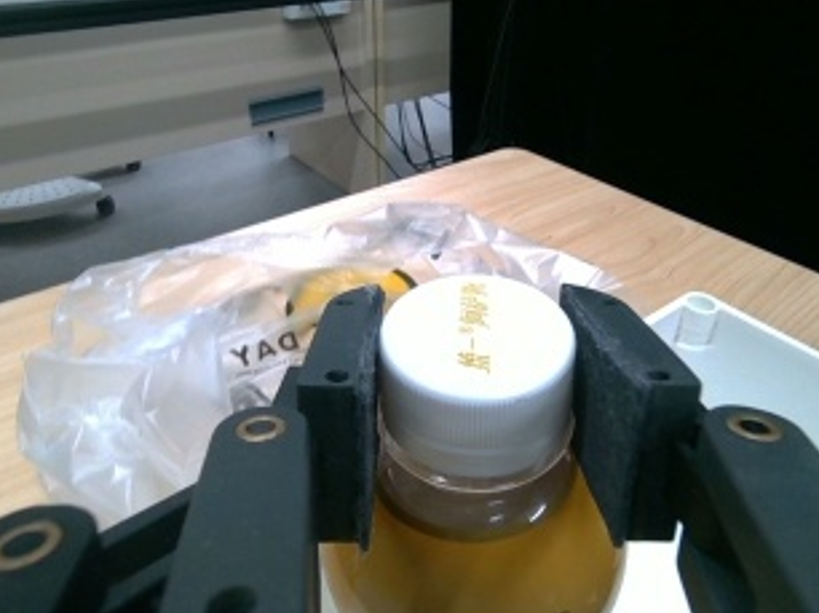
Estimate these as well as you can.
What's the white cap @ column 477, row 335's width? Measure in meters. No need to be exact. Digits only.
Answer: 0.03
